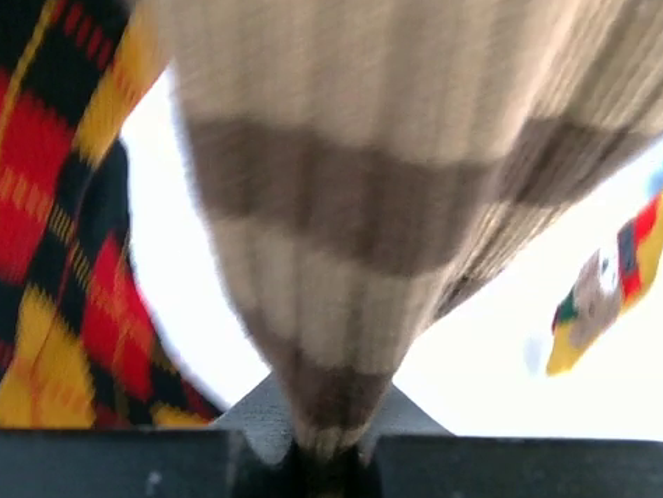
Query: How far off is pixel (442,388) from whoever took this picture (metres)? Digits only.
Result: 0.243
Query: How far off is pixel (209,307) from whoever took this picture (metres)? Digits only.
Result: 0.232
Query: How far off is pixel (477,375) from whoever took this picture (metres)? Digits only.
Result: 0.253
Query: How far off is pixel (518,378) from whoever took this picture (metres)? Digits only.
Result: 0.259
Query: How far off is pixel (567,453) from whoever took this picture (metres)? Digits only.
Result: 0.033
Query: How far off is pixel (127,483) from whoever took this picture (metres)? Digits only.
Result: 0.032
